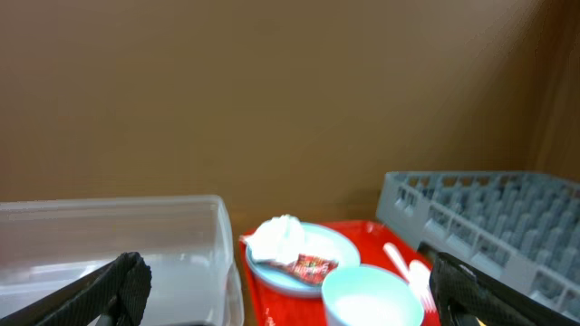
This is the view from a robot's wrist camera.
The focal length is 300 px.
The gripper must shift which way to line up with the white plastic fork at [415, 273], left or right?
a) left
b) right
b
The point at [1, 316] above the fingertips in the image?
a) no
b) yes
a
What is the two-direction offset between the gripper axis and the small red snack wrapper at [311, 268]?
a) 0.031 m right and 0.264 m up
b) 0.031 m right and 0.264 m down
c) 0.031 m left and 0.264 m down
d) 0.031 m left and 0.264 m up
b
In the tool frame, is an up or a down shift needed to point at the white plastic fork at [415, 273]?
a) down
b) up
a
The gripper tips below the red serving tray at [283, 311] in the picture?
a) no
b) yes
a
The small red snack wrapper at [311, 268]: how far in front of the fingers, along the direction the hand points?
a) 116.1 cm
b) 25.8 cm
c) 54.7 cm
b
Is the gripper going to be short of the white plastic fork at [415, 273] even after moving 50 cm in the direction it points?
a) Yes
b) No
b
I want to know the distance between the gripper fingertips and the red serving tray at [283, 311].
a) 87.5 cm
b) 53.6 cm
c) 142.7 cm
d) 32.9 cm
d
